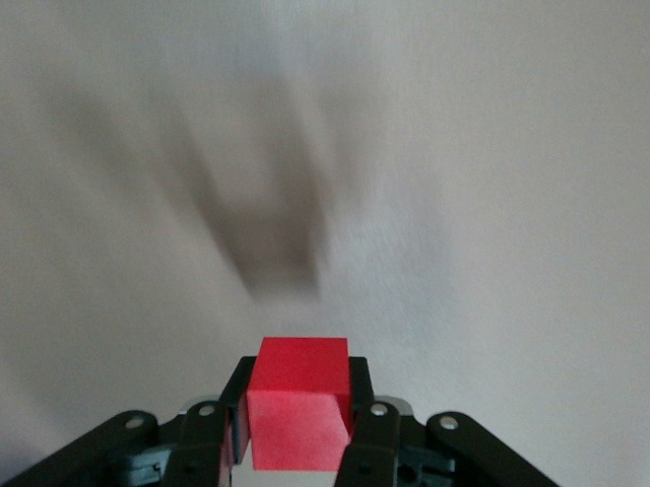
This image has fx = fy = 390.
Input: is the red cube at pixel (x=299, y=404) closer than 20 centimetres to the camera
Return a boolean.
Output: true
Input: is point (x=105, y=404) further away than 12 centimetres from cam
Return a boolean.
Output: true
Input: Tell me the distance from the viewpoint to point (x=281, y=58). (Unit: cm) Digits only.
Output: 14.7
Input: Between point (x=376, y=439) and point (x=567, y=70), which is nearer the lens?
Output: point (x=376, y=439)
